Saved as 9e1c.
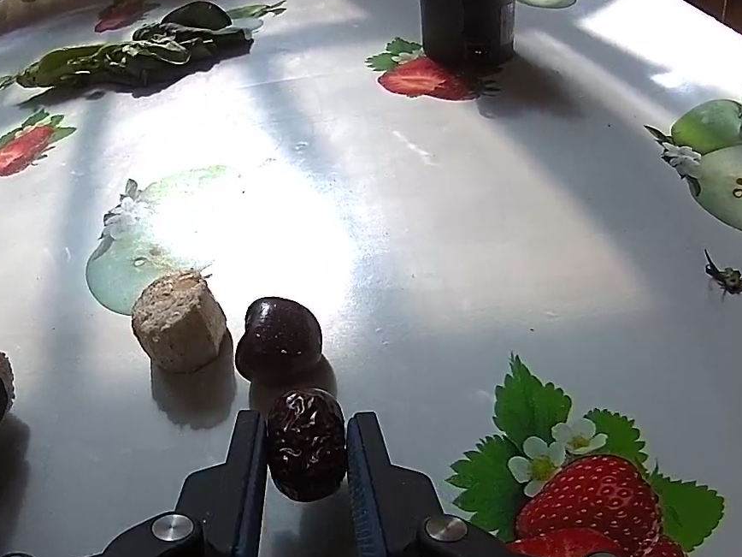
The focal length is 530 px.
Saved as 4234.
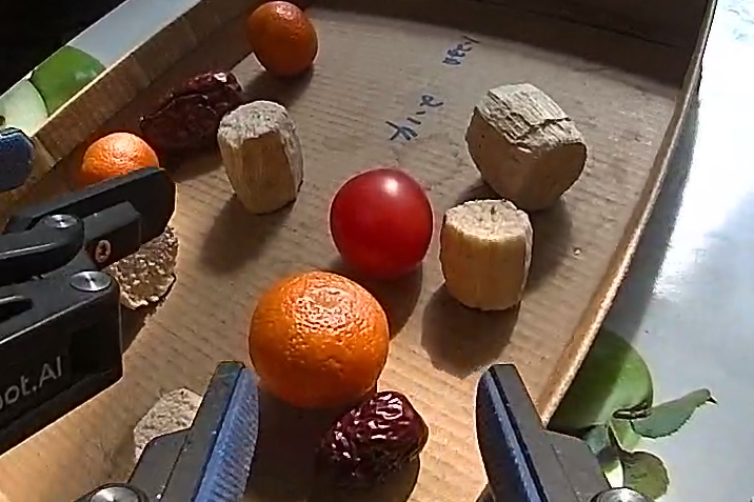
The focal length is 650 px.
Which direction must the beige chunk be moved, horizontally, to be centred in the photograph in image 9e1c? Right.
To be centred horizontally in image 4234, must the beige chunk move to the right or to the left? Left.
